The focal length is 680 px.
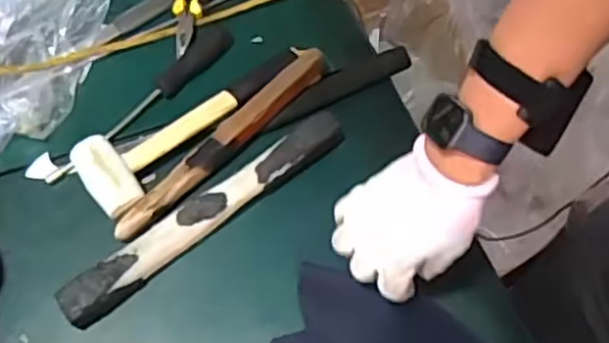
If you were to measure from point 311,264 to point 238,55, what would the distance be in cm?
26.7

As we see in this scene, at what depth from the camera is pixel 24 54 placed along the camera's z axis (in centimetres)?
74.5

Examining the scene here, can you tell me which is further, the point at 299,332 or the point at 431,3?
the point at 431,3

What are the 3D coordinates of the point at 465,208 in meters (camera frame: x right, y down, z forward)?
(0.121, 0.028, 0.522)

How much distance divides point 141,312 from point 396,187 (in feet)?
0.891

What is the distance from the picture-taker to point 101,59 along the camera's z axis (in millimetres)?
766

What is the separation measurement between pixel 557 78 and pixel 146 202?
390 millimetres

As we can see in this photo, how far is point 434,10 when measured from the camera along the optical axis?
1276 mm

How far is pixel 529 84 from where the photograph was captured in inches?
19.08

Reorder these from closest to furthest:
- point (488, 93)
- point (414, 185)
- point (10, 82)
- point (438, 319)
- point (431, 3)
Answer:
point (488, 93), point (414, 185), point (438, 319), point (10, 82), point (431, 3)

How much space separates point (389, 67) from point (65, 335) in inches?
17.39

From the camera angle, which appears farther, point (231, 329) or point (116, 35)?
point (116, 35)

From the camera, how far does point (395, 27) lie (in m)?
1.338

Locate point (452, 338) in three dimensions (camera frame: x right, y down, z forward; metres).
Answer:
(0.132, 0.149, 0.617)

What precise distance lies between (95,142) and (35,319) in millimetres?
180

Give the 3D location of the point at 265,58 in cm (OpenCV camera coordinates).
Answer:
(-4.5, -13.1, 78.9)

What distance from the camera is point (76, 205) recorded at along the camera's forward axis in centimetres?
68.9

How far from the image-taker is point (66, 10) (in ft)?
2.401

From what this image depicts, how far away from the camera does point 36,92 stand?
73.3 centimetres

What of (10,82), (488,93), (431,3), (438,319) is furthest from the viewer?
(431,3)

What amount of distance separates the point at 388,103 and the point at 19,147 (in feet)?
1.307

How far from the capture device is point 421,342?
0.620 m

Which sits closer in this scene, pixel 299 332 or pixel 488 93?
pixel 488 93
